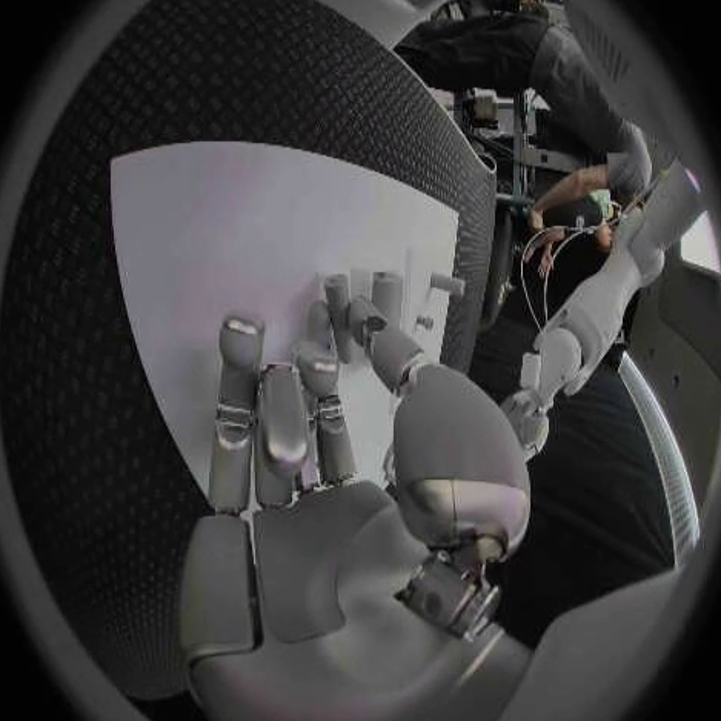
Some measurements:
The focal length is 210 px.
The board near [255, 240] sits 0.096 meters from the camera.
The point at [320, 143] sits 0.104 meters from the camera.
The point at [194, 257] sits 0.075 meters from the camera.
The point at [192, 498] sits 0.101 meters from the camera.
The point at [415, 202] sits 0.189 meters from the camera.
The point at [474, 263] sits 0.419 meters from the camera.
